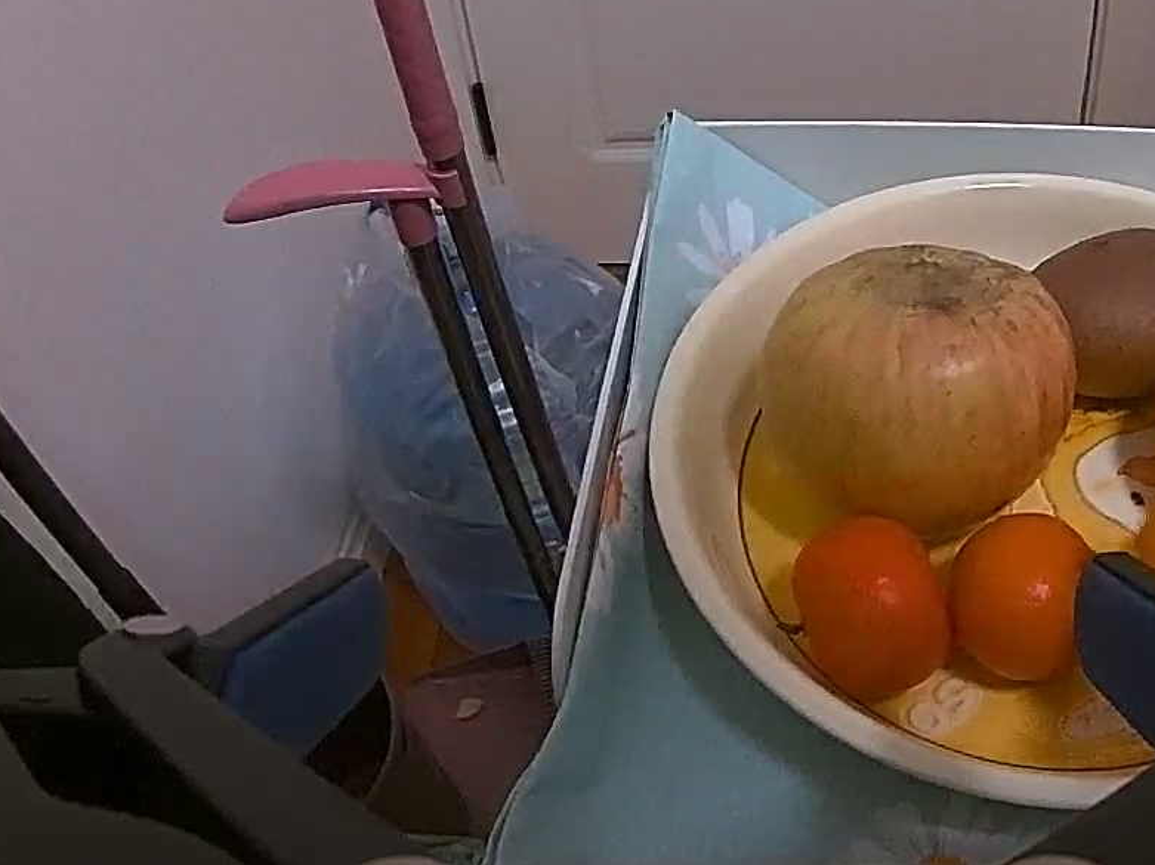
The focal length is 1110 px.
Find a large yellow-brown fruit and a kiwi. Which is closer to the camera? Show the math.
Large yellow-brown fruit: pixel (917, 373), depth ~ 23.0 cm
Kiwi: pixel (1139, 293), depth ~ 28.6 cm
Comparison: 23.0 < 28.6
Answer: large yellow-brown fruit
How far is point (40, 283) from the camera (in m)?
0.650
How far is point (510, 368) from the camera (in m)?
0.591
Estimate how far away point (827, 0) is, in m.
1.260
